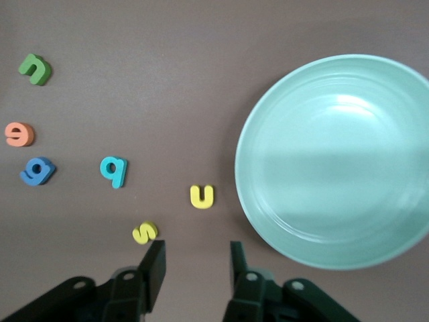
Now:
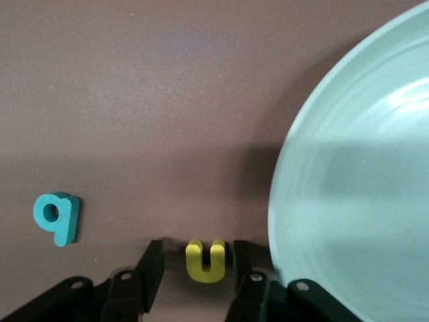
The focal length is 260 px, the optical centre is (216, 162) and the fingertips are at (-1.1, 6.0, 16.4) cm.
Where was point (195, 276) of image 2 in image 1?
[195, 204]
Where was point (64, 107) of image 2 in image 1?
[120, 105]
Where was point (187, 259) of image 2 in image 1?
[191, 194]
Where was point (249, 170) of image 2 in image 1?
[226, 146]
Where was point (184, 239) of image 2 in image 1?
[189, 183]
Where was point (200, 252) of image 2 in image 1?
[198, 190]
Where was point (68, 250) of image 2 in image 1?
[120, 191]
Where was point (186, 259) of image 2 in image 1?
[190, 194]
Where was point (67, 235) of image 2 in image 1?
[120, 182]
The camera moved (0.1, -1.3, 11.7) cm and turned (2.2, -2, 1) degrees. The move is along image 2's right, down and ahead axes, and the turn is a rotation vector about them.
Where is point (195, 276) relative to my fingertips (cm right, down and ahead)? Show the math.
Match in image 1: (195, 204)
Lens distortion: small
With the camera's turn undone = (195, 204) rotated by (-2.2, 2, -1) degrees = (205, 214)
Disparity in y = 214 - 276 = -62 px
Pixels from centre = 214 - 162 = 52 px
Depth = (focal length * move down - pixels from centre * move ahead) / disparity = (260 * (-1.3) - 52 * 11.7) / (-62) = (-338 - 608.4) / (-62) = -946.4 / (-62) = 15.3 cm
Right of the camera = (x - centre x) * depth / focal length = (195 - 216) * 15.3 / 260 = -1.2 cm
Down from the camera = (y - centre y) * depth / focal length = (276 - 162) * 15.3 / 260 = 6.7 cm
From the fingertips = (right, down, depth) - fingertips = (-1.2, 6.7, 15.3) - (-1.1, 6.0, 16.4) = (-0.1, 0.7, -1.1) cm
Is that point where the fingertips would close? yes
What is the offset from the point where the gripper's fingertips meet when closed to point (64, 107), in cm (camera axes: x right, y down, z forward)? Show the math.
Match in image 1: (120, 105)
Lens distortion: small
With the camera's turn undone = (120, 105) rotated by (-2.2, 2, -1) degrees = (130, 118)
Disparity in x = 130 - 64 = 66 px
Pixels from centre = 130 - 216 = -86 px
Depth = (focal length * move right - pixels from centre * move ahead) / disparity = (260 * 0.1 - (-86) * 11.7) / 66 = (26 - (-1006.2)) / 66 = 1032.2 / 66 = 15.6 cm
Right of the camera = (x - centre x) * depth / focal length = (64 - 216) * 15.6 / 260 = -9.1 cm
Down from the camera = (y - centre y) * depth / focal length = (107 - 162) * 15.6 / 260 = -3.3 cm
From the fingertips = (right, down, depth) - fingertips = (-9.1, -3.3, 15.6) - (-1.1, 6.0, 16.4) = (-8.0, -9.3, -0.8) cm
Is that point where the fingertips would close? no
